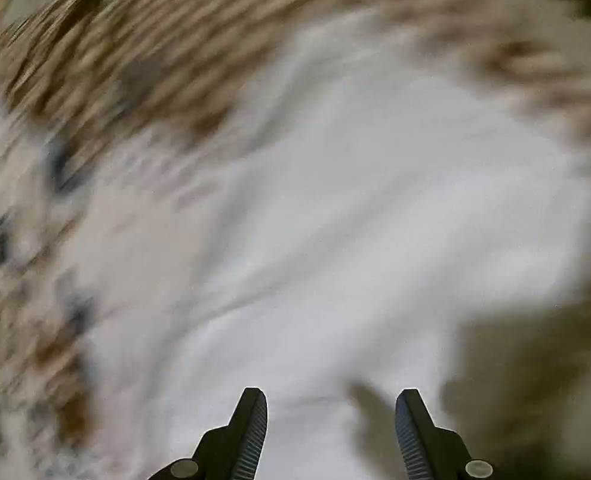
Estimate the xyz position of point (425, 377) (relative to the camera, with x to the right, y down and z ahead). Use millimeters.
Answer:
(77, 81, 202)

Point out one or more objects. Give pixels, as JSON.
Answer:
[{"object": "blanket", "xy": [142, 61]}, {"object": "pants", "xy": [333, 234]}]

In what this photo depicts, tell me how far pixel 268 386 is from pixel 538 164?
0.224 metres

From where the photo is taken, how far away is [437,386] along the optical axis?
0.200m

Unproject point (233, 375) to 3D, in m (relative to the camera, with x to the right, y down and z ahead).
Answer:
(-0.045, 0.094, 0.248)

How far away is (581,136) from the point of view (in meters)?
0.172

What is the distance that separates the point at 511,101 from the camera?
189mm

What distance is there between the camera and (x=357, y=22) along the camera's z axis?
22.7 centimetres

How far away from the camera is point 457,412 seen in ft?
0.640

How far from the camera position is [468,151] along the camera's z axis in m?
0.197

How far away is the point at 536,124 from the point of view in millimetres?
183

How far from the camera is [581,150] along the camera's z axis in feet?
0.564
